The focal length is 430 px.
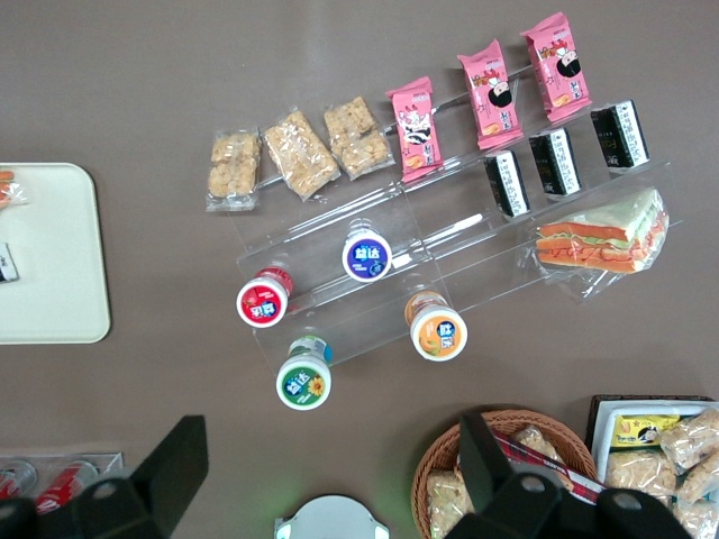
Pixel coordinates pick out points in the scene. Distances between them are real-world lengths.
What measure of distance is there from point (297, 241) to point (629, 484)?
0.64 metres

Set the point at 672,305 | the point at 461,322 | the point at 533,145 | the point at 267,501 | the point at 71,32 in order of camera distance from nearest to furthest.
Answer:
the point at 461,322
the point at 533,145
the point at 71,32
the point at 672,305
the point at 267,501

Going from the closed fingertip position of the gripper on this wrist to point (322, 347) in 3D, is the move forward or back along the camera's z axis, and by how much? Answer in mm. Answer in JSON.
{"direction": "forward", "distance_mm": 345}

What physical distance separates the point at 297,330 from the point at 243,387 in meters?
0.13

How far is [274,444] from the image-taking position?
2.306ft

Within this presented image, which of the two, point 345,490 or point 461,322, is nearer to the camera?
point 461,322

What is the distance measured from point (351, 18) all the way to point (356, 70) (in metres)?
0.07

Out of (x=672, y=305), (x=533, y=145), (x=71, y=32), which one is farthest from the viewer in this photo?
(x=672, y=305)

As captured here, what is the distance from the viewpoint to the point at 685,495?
0.67 m

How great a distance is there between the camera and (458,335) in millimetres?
431

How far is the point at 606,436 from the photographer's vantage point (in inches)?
26.27

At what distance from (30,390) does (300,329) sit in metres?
0.44

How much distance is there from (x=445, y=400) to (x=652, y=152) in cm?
48.7

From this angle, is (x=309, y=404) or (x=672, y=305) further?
(x=672, y=305)

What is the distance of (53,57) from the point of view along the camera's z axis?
1.912 ft

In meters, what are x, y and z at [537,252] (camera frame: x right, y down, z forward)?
(0.202, -0.021, 0.504)

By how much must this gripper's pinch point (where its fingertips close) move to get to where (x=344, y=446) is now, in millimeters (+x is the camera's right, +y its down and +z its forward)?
(-23, 236, 552)

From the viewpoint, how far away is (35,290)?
0.64 metres

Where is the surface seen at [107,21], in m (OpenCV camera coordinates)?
(-0.346, -0.334, 0.576)

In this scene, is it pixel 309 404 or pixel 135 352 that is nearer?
pixel 309 404

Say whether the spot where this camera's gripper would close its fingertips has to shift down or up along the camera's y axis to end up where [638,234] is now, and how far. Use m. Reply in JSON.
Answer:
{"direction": "up", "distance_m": 0.087}

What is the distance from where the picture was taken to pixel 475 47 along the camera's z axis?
595mm

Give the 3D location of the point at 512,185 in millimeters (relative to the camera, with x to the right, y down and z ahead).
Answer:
(169, -96, 492)

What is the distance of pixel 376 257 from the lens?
0.48 m

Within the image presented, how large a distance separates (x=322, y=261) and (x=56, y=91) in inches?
17.10

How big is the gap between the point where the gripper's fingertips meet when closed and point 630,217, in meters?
0.38

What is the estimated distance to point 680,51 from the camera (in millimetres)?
603
